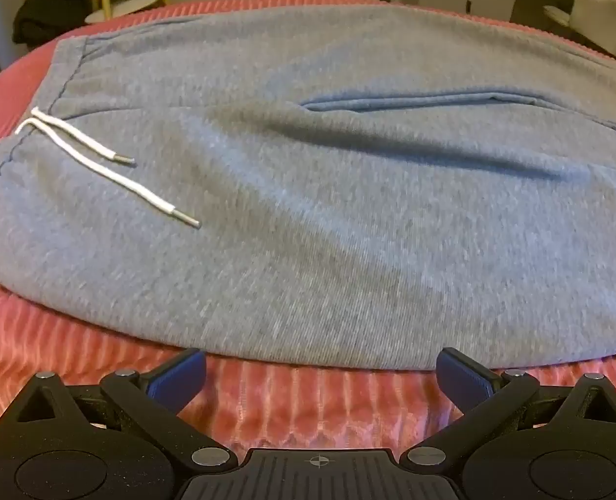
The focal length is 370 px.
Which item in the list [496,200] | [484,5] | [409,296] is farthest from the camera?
[484,5]

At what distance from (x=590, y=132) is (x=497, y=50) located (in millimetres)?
162

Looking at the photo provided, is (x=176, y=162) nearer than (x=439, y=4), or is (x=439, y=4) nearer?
(x=176, y=162)

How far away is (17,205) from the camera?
242mm

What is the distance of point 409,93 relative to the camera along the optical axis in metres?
0.284

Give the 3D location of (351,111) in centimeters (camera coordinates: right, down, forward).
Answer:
(3.3, -10.6, 26.8)

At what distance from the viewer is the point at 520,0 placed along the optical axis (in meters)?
1.023

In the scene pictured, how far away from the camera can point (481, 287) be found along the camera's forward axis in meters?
0.191

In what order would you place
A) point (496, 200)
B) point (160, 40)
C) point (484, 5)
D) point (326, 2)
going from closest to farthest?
point (496, 200)
point (160, 40)
point (326, 2)
point (484, 5)

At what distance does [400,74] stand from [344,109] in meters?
0.080

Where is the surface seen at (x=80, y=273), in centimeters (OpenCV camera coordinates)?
(-14.4, 1.4, 20.1)

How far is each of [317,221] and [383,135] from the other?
0.090 metres

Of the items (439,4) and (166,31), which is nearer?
(166,31)

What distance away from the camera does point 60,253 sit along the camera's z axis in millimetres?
211

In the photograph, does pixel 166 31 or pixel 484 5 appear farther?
pixel 484 5

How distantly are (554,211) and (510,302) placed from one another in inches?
3.61

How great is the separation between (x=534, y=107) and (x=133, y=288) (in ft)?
1.205

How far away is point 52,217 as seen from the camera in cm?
23.1

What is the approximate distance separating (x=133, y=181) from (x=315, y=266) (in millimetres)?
153

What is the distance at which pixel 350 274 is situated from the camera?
0.197m

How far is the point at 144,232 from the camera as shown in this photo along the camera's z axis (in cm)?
21.9

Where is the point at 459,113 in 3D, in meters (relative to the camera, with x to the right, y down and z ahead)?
(0.126, -0.116, 0.278)

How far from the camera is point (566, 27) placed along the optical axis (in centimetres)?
97.8
